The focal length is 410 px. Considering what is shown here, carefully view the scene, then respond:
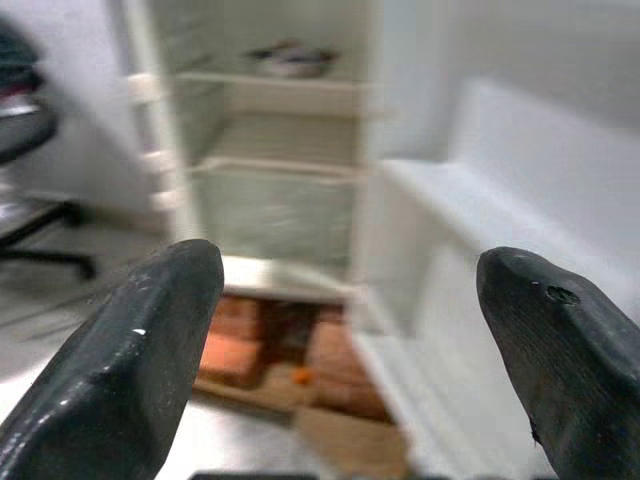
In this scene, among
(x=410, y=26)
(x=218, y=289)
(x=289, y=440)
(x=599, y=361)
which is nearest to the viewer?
(x=599, y=361)

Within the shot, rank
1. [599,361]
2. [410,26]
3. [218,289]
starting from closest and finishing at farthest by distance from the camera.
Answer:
[599,361] → [218,289] → [410,26]

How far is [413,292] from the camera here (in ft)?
2.023

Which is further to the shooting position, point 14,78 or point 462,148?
point 14,78

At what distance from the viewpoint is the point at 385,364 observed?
0.628 m

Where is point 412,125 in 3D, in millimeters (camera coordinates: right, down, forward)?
(106, -135, 469)

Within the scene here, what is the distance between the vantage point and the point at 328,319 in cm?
84.7

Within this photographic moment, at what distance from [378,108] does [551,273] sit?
42.2 cm

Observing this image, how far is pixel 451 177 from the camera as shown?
1.514 feet

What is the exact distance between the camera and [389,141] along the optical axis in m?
0.485

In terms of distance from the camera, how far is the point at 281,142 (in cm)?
83.1

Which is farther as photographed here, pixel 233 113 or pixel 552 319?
pixel 233 113

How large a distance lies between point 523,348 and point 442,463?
51.1 centimetres

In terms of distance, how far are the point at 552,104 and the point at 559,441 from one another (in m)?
0.358

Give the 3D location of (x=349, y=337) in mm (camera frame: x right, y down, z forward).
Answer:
(57, 194, 814)

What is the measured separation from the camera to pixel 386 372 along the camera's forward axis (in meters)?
0.619

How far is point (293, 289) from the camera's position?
847 millimetres

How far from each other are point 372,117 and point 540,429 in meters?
0.447

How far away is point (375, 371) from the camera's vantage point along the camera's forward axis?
0.634 meters

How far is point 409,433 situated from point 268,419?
1.326 feet

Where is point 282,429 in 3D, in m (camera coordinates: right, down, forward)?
(-0.081, 0.395, 0.846)

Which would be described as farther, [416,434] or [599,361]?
[416,434]

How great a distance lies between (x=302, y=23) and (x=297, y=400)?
0.809 meters
